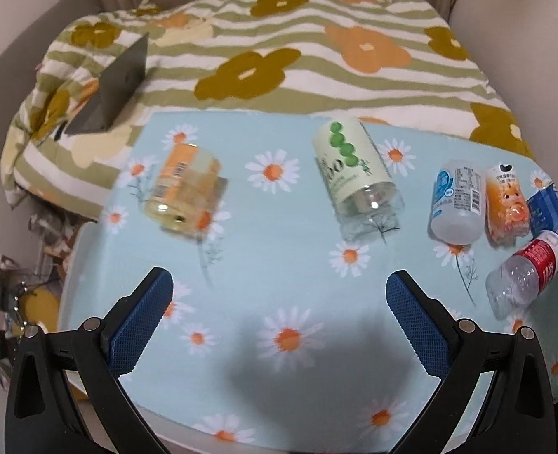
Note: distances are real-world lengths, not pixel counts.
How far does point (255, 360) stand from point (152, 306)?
162 millimetres

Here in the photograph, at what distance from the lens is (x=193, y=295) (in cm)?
24.5

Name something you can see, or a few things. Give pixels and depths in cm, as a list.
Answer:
- dark laptop (118, 90): 55.9 cm
- striped flower quilt (283, 48): 61.0 cm
- daisy tablecloth (283, 276): 24.7 cm

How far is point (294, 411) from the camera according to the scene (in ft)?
0.647

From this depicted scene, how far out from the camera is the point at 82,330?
0.062 m

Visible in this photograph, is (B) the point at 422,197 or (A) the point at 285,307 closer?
(A) the point at 285,307

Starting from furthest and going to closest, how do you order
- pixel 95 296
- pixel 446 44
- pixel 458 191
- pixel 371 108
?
pixel 446 44, pixel 371 108, pixel 95 296, pixel 458 191

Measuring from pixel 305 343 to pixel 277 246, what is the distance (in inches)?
4.00

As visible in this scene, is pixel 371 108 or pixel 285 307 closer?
pixel 285 307

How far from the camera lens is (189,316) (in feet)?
0.780

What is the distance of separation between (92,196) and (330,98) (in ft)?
2.411

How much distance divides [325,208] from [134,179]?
250 millimetres

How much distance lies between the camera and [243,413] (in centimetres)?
19.8

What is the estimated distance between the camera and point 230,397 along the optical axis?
0.205 meters

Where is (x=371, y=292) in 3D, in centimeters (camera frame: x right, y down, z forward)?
(9.0, 6.6, 23.3)

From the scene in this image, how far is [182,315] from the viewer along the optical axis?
23.8 cm

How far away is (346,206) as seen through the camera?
0.225 m

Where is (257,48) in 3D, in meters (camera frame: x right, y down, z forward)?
(-0.069, -0.558, 0.656)
